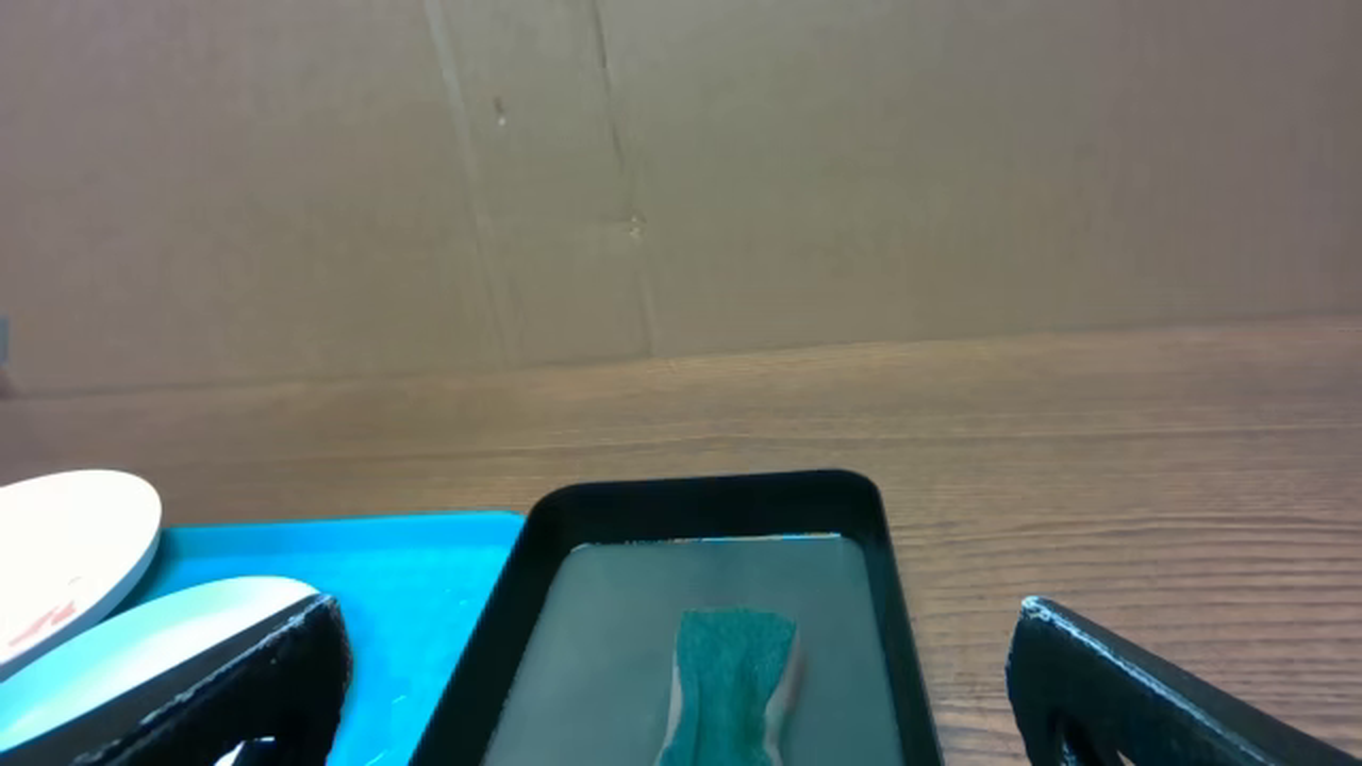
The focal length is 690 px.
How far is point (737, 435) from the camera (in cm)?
50.7
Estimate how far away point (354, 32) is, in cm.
57.8
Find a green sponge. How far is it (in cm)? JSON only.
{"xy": [731, 671], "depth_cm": 27.8}
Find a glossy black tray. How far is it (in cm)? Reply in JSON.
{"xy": [703, 511], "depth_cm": 39.3}
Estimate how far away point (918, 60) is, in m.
0.52
